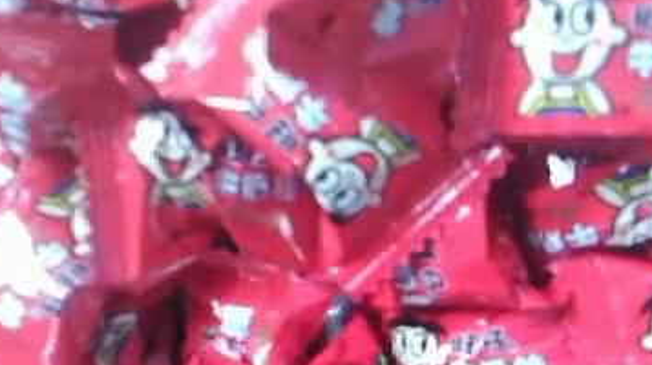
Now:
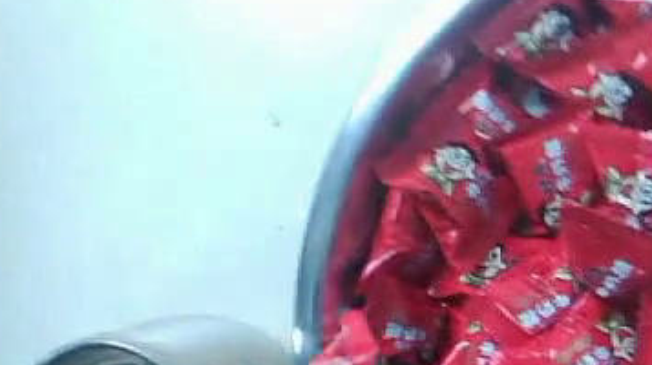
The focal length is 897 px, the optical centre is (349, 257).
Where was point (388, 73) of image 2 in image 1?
out of view
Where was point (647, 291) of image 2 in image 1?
[83, 125]
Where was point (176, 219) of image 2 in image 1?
out of view
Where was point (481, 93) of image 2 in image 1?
out of view
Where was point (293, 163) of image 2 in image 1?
out of view
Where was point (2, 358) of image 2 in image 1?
out of view
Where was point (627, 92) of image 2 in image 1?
out of view
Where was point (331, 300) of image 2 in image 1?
out of view
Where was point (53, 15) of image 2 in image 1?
out of view
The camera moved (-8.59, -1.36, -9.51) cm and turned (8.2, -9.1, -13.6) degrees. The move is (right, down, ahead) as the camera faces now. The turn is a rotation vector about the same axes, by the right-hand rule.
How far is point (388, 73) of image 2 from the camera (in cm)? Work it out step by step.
Same point in image 1: out of view, so can't triangulate
Estimated depth ≈ 24.5 cm
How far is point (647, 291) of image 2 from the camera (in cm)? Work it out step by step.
Same point in image 1: (83, 125)
Lens distortion: small
Corrected for the turn = (83, 125) rotated by (-8.2, 9.1, 13.6) degrees = (255, 216)
Disparity in x = 255 - 647 = -392 px
Pixels from centre = 255 - 349 = -94 px
Depth = (focal length * move right - pixels from centre * move ahead) / disparity = (897 * (-8.59) - (-94) * (-9.51)) / (-392) = (-7705.23 - 893.94) / (-392) = -8599.17 / (-392) = 21.9 cm
